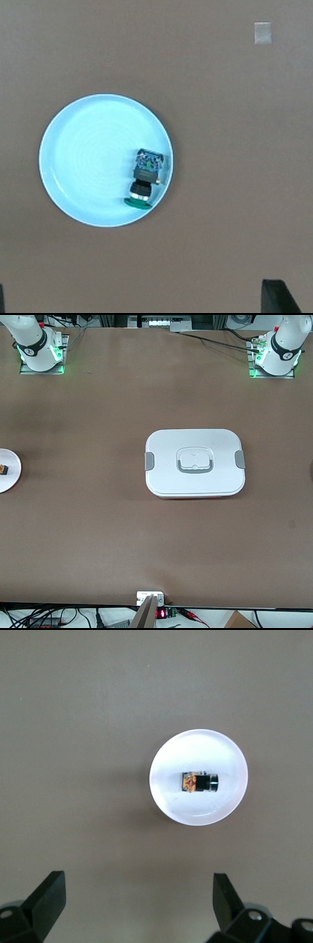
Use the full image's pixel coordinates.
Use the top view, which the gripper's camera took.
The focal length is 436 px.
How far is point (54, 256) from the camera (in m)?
0.624
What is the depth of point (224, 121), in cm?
60.8
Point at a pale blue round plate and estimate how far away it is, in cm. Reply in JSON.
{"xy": [75, 176], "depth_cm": 61.3}
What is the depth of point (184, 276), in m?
0.623
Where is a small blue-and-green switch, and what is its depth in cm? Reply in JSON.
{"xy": [146, 176], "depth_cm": 58.4}
